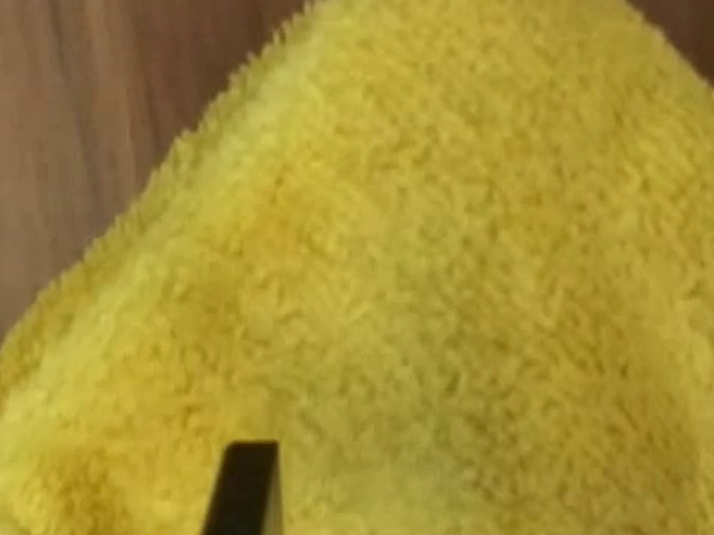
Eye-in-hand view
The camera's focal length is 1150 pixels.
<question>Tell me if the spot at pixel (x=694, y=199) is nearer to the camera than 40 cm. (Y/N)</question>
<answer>Y</answer>
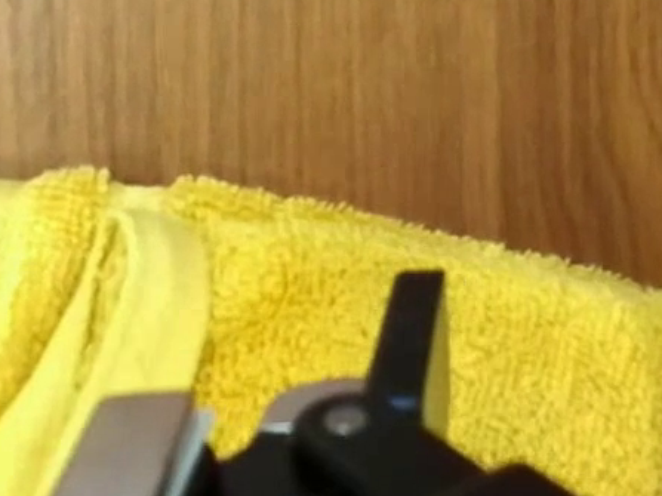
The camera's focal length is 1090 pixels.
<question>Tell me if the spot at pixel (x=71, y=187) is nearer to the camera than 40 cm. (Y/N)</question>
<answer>Y</answer>
